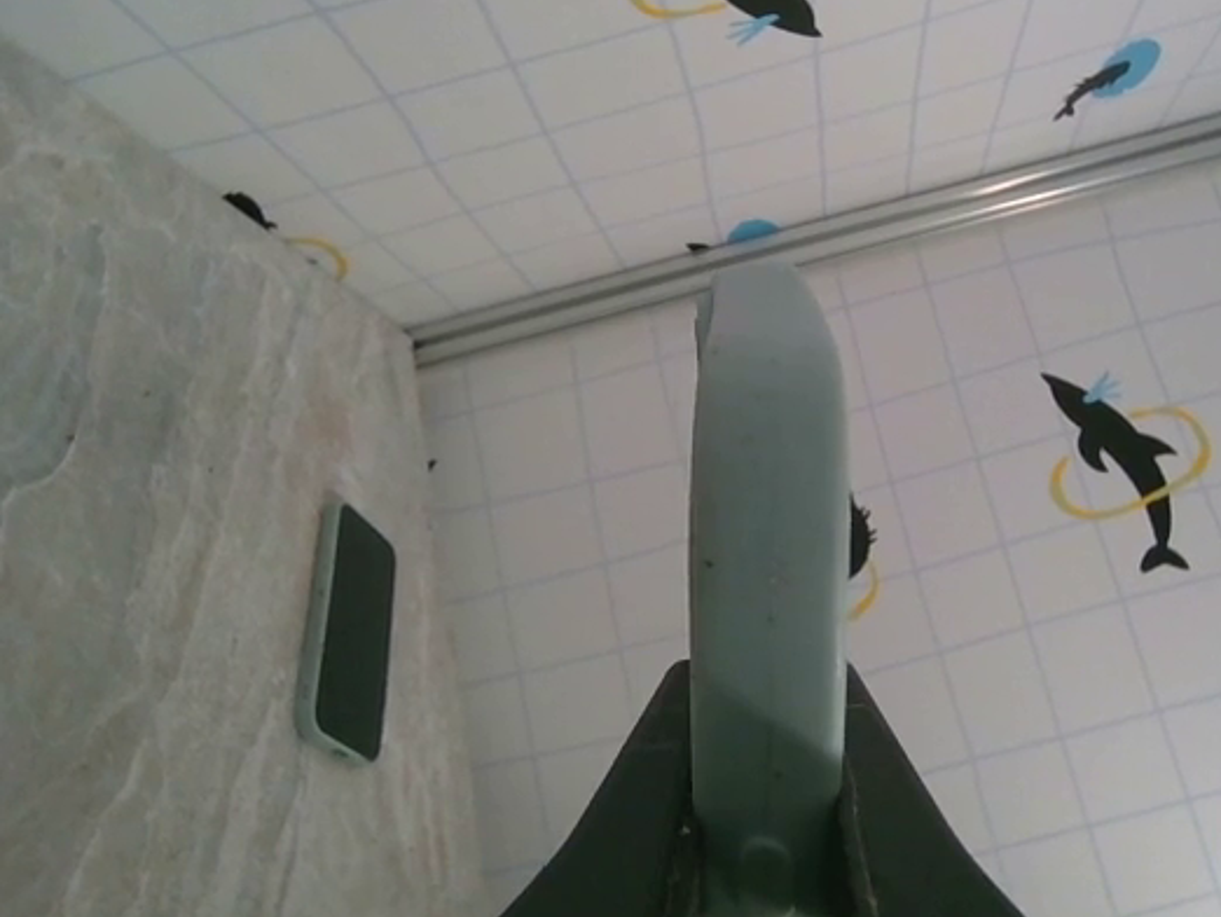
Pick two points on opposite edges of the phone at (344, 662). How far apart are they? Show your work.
Physical size: about 14.9 cm
Edges: (335, 755), (360, 515)
Size in the image = sqrt((360 - 335)^2 + (755 - 515)^2) = 241 px
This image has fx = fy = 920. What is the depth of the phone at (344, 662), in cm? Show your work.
Distance = focal length * physical size / size in the image = 920 * 14.9 / 241 = 56.9 cm
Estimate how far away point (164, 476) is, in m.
0.429
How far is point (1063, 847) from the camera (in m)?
0.691
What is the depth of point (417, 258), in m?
0.711
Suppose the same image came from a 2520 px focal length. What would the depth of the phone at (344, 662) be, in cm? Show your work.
Distance = focal length * physical size / size in the image = 2520 * 14.9 / 241 = 155.8 cm
